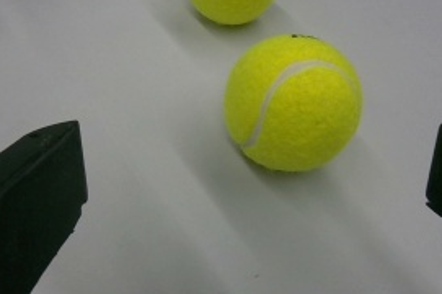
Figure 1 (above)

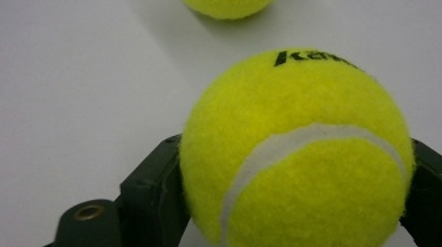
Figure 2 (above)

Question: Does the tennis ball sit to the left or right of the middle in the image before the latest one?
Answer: Right

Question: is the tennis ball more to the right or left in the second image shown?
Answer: Right

